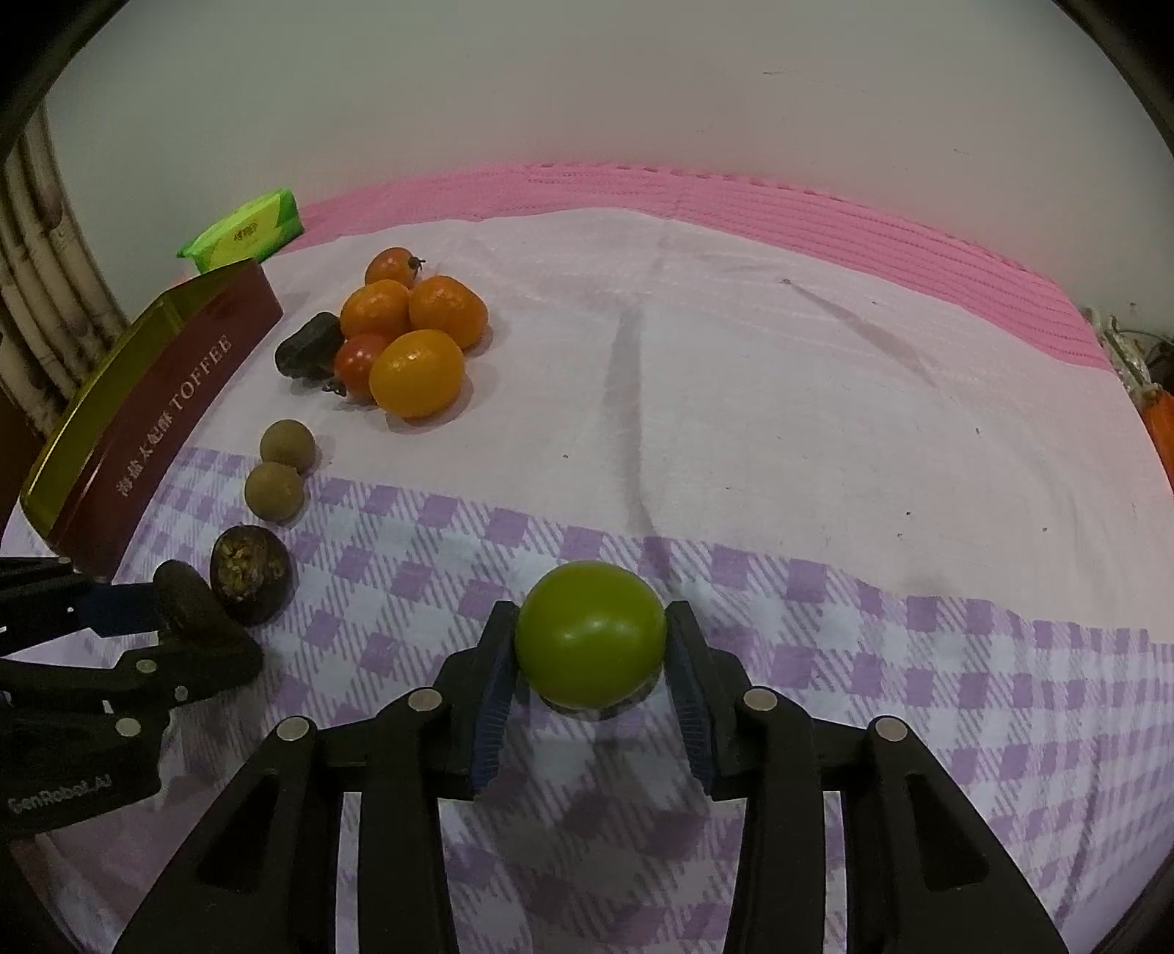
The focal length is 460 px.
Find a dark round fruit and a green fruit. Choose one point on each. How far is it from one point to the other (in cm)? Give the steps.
Dark round fruit: at (250, 571), depth ≈ 12.3 cm
Green fruit: at (588, 641), depth ≈ 9.5 cm
Gap in the image plane ≈ 11.6 cm
Depth gap = 12.3 − 9.5 = 2.8 cm
Distance = √(gap in the image plane² + depth gap²) = √(11.6² + 2.8²) = 11.9 cm
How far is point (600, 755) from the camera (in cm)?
10.7
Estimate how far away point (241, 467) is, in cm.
17.3
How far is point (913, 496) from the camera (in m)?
0.144
